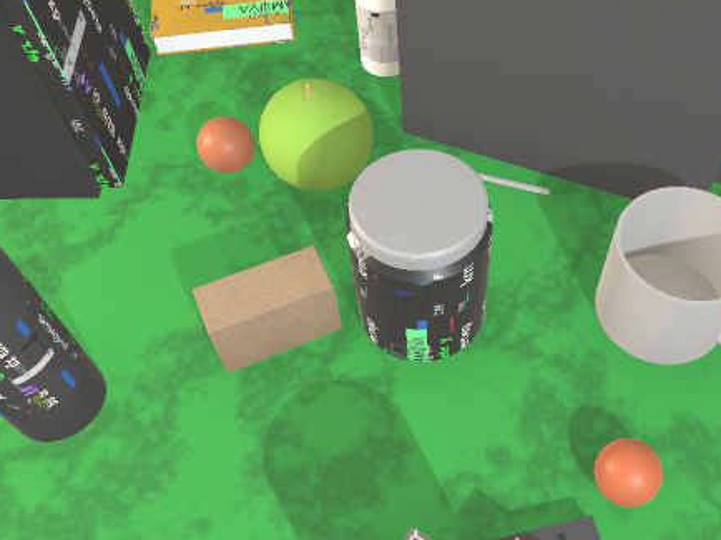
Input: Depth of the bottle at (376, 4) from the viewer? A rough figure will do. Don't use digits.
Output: six hundred twenty-four millimetres
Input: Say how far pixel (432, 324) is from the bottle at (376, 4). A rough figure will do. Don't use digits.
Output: two hundred eighty millimetres
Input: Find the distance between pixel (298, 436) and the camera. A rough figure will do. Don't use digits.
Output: five hundred seven millimetres
